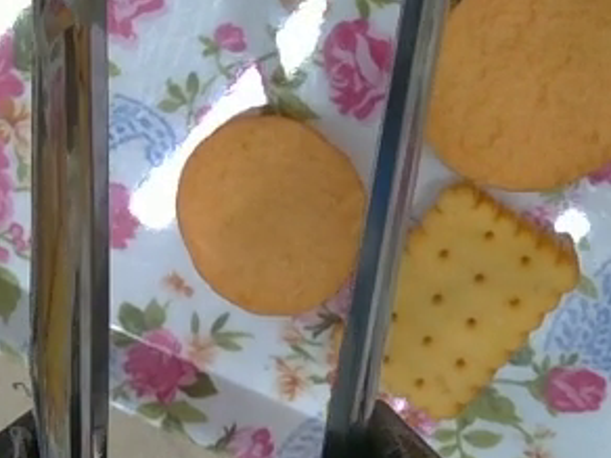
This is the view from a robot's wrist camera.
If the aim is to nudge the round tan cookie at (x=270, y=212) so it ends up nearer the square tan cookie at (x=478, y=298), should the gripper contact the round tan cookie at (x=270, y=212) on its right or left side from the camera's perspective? left
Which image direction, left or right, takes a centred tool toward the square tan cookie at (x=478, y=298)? right
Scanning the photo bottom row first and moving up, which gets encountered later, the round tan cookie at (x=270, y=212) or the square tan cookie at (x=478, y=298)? the round tan cookie
